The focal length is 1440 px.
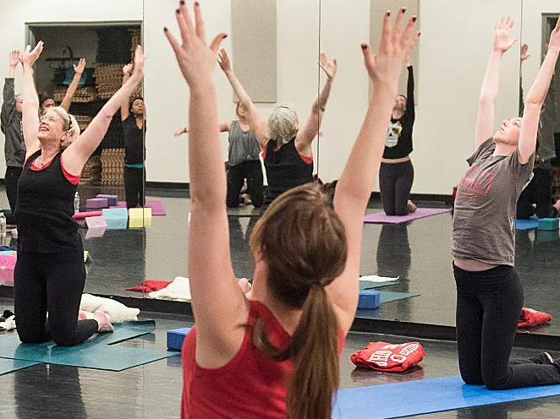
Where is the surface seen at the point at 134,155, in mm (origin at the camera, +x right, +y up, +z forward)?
(-1223, 460, 12124)

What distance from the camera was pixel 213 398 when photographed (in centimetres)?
204

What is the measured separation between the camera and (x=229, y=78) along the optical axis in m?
8.95

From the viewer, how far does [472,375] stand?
255 inches

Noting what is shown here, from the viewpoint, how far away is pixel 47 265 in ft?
24.3

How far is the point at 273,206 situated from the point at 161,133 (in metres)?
7.67

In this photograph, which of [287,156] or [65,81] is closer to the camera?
[287,156]

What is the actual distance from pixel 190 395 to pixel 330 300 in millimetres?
251

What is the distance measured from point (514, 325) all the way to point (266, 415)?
4190mm

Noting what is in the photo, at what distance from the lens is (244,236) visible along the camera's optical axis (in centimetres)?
931

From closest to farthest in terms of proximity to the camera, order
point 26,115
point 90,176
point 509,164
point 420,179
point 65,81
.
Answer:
point 509,164, point 26,115, point 420,179, point 90,176, point 65,81

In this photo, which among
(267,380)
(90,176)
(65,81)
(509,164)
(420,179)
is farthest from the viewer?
(65,81)

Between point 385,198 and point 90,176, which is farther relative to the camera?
point 90,176

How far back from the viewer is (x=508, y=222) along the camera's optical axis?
6.23m

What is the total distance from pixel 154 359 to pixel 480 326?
185cm

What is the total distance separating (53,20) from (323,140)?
42.5 ft

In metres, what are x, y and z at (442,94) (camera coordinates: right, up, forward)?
(1.01, 0.72, 8.91)

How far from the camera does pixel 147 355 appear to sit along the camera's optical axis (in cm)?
743

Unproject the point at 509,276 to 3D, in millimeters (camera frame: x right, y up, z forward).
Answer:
(974, -285, 6096)

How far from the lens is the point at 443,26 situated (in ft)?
28.4

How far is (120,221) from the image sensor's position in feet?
50.0

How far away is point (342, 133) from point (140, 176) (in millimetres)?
3203

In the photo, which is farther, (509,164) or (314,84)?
(314,84)
